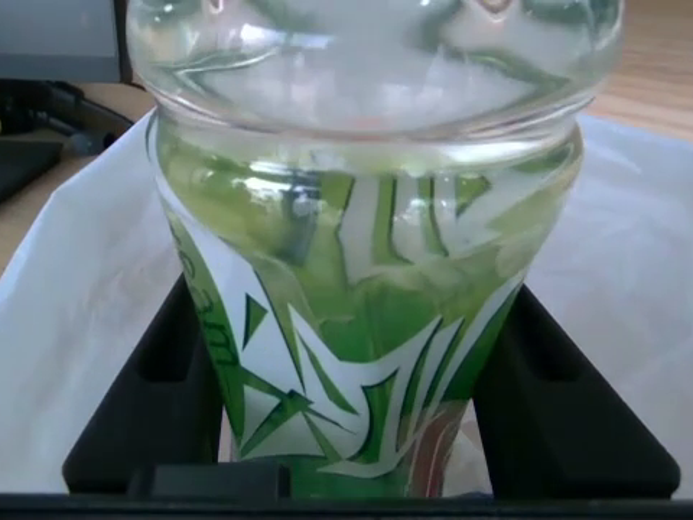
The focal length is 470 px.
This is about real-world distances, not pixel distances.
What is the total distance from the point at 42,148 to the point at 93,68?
0.584ft

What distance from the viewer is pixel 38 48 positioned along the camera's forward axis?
0.275m

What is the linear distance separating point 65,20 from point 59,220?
8.56 inches

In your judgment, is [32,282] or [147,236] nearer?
[32,282]

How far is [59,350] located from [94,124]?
0.387 metres

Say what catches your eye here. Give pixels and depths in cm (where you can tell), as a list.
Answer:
- bottle [370,289]
- bag [36,302]: 11.6 cm

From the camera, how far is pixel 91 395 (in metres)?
0.135

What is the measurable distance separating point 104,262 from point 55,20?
22.1cm

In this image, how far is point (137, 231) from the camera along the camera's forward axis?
0.477ft

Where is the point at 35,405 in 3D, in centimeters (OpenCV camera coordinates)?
(-8.1, 3.8, 11.5)

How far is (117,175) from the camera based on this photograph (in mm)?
135

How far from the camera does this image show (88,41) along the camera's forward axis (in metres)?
0.270

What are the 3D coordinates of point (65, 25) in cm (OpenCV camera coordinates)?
(-16.9, -14.2, 26.8)

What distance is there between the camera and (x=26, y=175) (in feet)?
1.224

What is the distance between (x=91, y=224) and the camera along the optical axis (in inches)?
5.13

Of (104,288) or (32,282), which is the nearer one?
(32,282)

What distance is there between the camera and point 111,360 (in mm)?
144

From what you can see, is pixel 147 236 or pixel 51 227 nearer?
pixel 51 227
